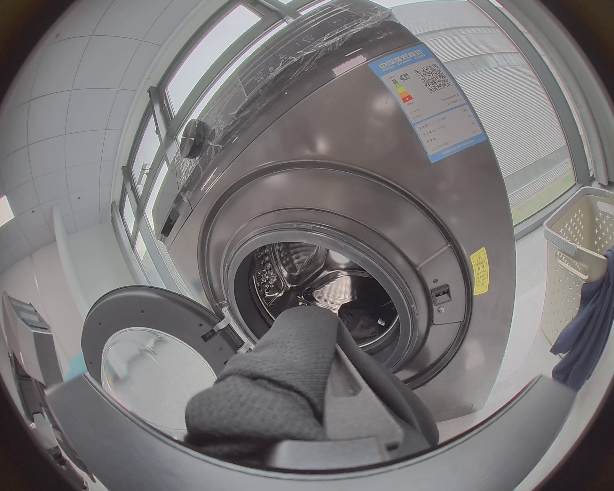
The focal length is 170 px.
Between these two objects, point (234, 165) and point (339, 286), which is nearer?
point (234, 165)

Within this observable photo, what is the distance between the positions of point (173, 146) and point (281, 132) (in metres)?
1.839

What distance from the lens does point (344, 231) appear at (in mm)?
175

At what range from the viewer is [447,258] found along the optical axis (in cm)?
13.7

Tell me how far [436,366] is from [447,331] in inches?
3.08

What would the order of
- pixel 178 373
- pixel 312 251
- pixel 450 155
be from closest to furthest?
pixel 450 155
pixel 178 373
pixel 312 251

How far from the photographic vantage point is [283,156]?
6.36 inches

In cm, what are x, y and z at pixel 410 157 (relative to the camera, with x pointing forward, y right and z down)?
(12.0, 8.9, -7.7)

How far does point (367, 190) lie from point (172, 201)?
12.61 inches

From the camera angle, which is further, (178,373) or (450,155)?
(178,373)

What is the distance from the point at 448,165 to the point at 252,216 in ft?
0.741

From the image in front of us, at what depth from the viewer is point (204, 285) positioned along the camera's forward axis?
12.58 inches

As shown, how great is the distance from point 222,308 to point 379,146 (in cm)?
39.4

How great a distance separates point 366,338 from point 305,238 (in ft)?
1.002

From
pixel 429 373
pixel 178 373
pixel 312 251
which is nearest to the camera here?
pixel 429 373

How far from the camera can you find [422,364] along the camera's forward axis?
0.187 meters

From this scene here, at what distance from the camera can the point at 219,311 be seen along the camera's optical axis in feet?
1.108

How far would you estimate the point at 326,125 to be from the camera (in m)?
0.135

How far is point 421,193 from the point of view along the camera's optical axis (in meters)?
0.127

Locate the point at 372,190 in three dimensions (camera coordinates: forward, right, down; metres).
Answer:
(0.147, 0.062, -0.051)

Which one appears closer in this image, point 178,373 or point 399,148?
point 399,148

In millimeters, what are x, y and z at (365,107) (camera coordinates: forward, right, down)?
(117, 51, -123)

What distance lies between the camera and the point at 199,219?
24.7 centimetres
